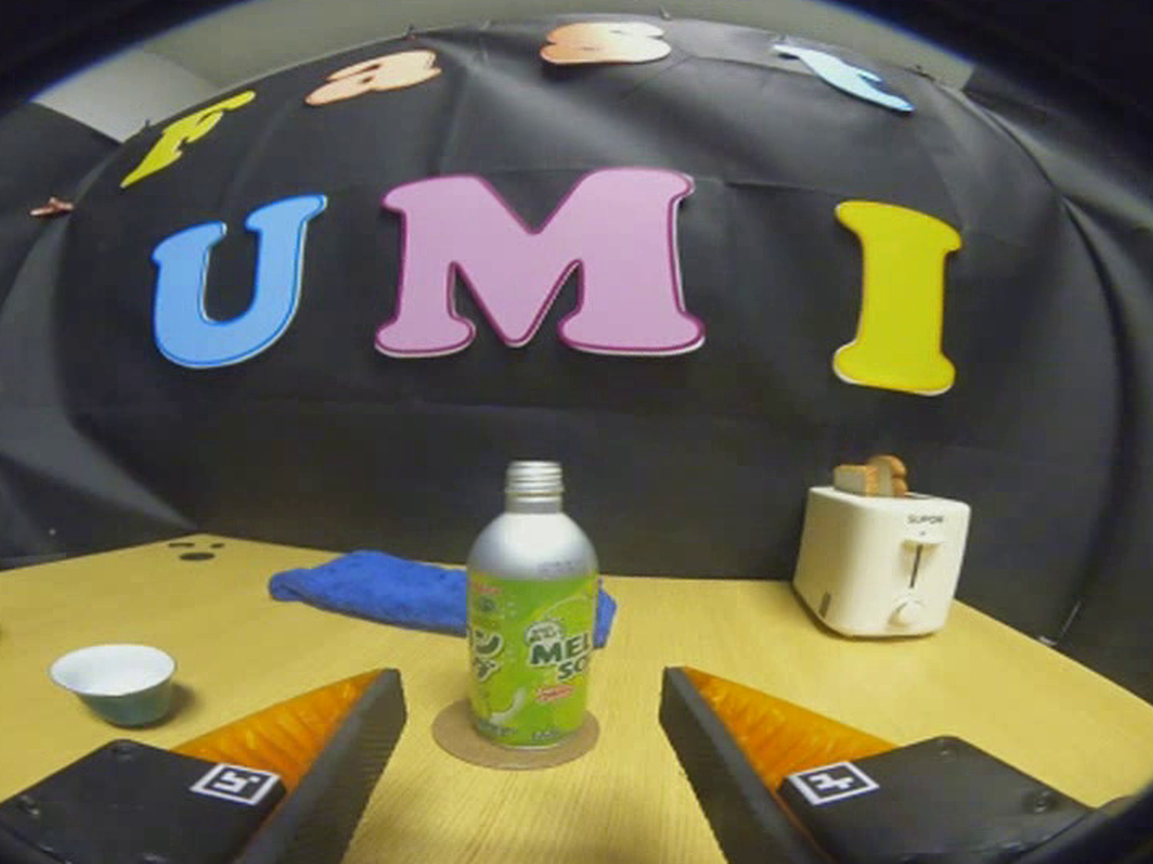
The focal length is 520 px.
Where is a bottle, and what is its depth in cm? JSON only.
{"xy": [534, 577], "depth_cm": 23.3}
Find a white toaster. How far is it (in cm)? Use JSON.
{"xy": [886, 540], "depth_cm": 37.2}
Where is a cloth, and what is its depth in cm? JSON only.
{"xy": [370, 585], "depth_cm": 49.7}
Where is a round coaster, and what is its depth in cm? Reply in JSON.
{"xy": [455, 734], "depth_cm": 27.1}
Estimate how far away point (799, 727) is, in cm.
9.9
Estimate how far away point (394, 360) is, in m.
0.567
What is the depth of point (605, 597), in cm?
52.7
